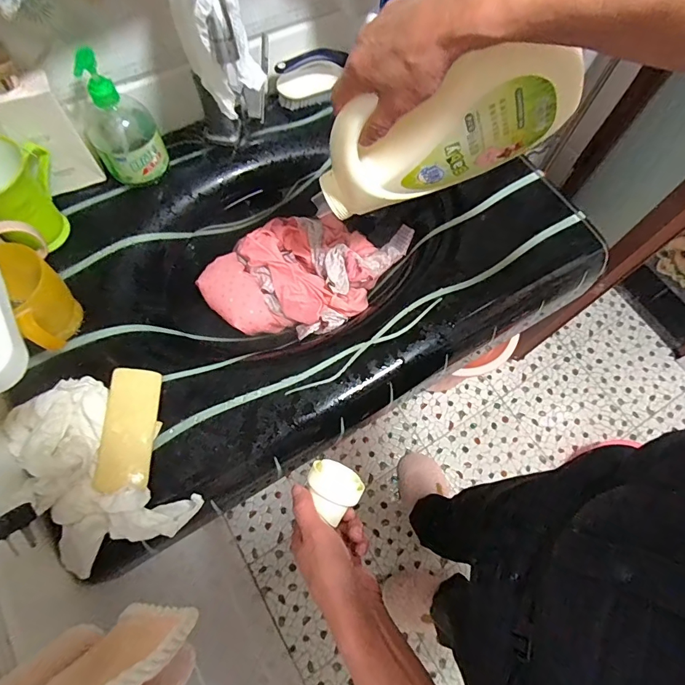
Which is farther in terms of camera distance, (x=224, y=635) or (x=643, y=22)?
(x=224, y=635)

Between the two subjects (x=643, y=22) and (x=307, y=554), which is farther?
(x=307, y=554)

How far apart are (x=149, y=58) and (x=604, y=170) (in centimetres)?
124.4

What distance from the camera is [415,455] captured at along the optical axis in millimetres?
1254

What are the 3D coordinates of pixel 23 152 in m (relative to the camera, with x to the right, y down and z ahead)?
(-0.381, -0.226, 0.500)

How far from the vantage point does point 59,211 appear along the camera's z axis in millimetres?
568

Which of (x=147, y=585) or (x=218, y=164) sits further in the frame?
(x=147, y=585)

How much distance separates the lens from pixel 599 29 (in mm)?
280

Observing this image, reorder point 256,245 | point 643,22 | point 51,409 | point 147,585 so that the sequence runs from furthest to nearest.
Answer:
point 147,585
point 256,245
point 51,409
point 643,22

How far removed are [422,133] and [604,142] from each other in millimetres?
1129

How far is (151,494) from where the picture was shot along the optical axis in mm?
449

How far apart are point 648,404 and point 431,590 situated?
35.63 inches

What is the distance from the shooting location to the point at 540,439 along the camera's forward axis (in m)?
1.286

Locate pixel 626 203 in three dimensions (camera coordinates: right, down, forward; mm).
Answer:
(869, -427, 1285)

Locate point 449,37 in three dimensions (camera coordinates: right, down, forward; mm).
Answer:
(77, -220, 302)

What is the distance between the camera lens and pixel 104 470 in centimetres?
44.0

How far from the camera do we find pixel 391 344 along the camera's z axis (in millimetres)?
536

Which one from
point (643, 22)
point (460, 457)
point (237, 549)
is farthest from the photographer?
point (460, 457)

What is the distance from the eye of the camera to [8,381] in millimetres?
272

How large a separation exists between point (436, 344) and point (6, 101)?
57.4 centimetres

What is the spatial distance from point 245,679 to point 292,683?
121 millimetres

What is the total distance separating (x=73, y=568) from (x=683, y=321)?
5.826 ft

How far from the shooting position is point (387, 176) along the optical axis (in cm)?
44.7
